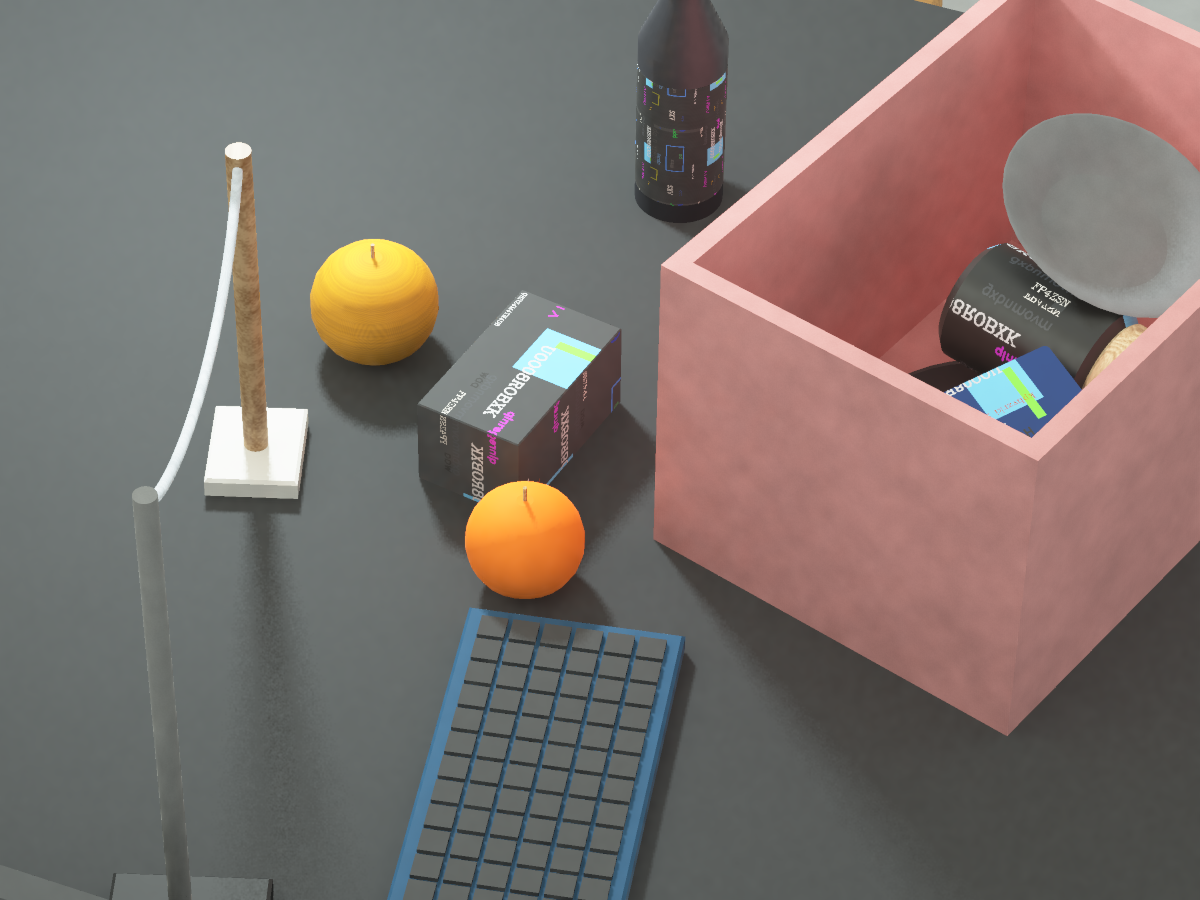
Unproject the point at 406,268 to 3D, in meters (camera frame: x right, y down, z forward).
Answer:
(-0.121, -0.114, 2.636)

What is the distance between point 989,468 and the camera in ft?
7.628

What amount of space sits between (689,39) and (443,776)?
1.810ft

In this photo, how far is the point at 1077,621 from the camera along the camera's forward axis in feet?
8.059

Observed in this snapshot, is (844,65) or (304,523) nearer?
(304,523)

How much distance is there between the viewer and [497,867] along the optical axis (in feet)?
7.698

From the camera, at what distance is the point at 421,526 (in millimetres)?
2568

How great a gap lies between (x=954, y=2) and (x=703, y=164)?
177.2cm

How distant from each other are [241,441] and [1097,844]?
593 millimetres

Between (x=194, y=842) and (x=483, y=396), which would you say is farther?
(x=483, y=396)

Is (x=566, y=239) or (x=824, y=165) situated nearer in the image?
(x=824, y=165)

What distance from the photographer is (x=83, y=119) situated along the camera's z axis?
2.852m

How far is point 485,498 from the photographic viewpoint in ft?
8.217

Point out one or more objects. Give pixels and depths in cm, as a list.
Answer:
- plate (1106, 211): 252.3 cm

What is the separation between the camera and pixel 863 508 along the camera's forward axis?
95.10 inches

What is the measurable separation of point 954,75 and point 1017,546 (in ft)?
1.215

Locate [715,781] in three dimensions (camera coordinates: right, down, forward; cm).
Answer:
(6.6, 19.0, 241.8)

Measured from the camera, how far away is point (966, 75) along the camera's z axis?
259.8 cm
